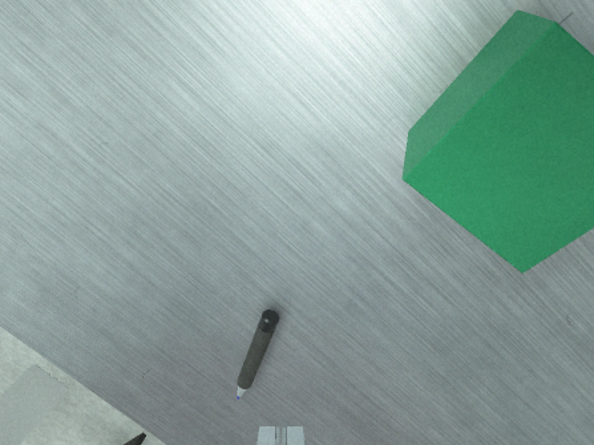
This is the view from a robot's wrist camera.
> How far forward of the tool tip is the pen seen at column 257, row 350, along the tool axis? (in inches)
approximately 3.8 in
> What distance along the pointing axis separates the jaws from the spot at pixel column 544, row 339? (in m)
approximately 0.054 m
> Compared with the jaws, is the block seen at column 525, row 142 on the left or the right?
right
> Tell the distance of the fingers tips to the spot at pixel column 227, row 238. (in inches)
approximately 4.2 in
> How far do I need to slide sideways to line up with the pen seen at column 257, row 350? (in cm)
left: 1.5 cm
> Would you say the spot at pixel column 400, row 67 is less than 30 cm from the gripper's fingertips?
yes
